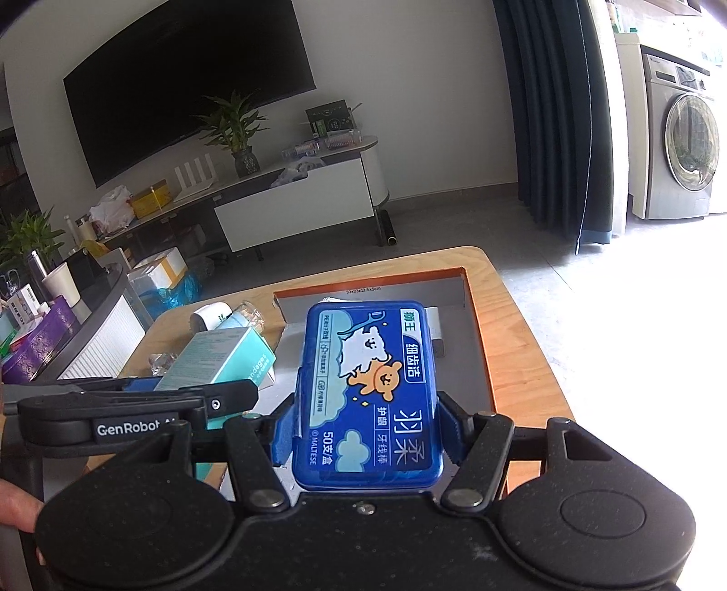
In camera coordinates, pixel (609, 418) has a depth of 59.4 cm.
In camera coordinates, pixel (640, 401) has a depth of 59.3 cm.
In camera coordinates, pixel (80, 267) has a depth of 68.4 cm.
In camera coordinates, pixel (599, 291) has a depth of 90.6 cm.
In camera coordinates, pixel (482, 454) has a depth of 7.2 cm.
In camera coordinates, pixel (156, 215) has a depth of 134.6 cm.
